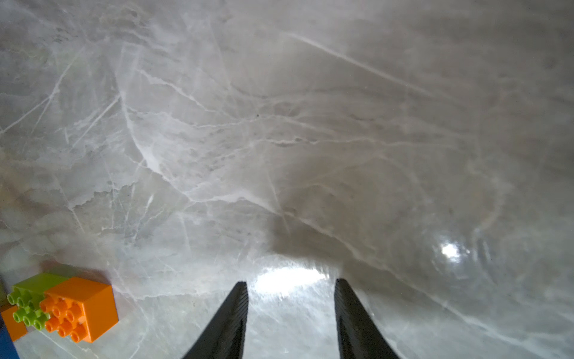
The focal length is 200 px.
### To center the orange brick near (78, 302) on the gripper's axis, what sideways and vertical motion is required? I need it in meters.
It's 0.151 meters to the left and 0.052 meters down.

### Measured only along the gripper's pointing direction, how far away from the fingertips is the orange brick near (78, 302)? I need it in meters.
0.030 meters or so.

